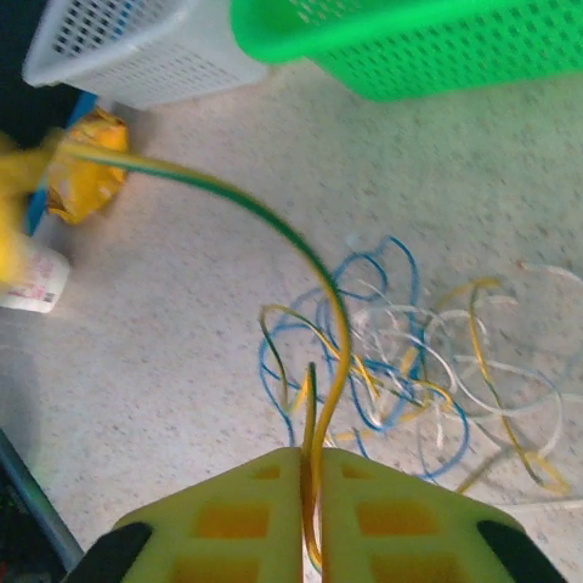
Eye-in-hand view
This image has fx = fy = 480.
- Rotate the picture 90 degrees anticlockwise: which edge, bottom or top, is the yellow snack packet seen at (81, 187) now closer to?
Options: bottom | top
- bottom
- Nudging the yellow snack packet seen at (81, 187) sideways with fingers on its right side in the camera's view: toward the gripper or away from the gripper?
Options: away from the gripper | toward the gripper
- away from the gripper
